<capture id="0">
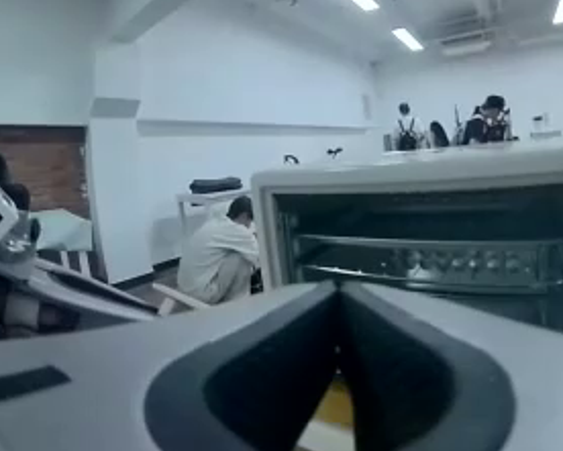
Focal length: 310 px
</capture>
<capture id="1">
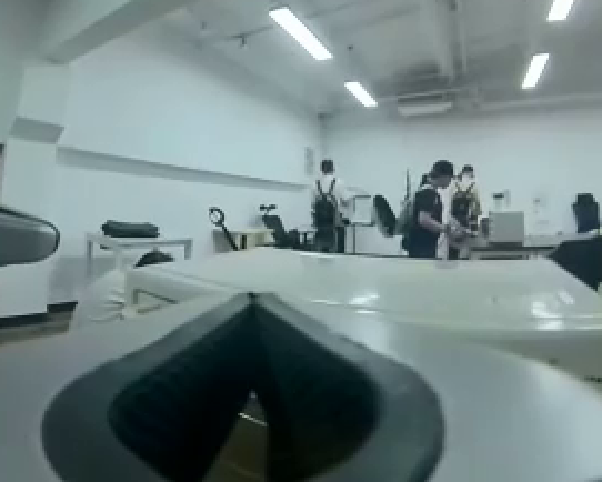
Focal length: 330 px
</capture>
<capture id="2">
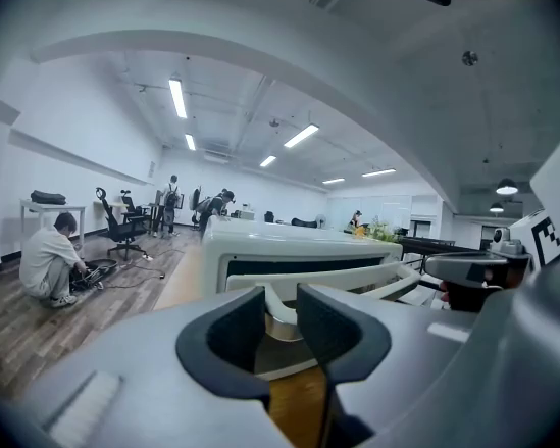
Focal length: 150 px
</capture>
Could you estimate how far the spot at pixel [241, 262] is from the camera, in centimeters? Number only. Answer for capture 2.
17

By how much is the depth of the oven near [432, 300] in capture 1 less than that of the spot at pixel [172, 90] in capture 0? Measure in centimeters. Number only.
265

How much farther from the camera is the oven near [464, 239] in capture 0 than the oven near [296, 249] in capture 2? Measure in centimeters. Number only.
8

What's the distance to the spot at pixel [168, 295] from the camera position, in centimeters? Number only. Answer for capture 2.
40

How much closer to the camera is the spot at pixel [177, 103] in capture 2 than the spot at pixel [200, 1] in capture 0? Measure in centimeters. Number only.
74

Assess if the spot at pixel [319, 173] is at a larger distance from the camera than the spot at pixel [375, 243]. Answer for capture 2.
Yes

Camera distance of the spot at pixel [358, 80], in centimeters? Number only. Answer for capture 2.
104

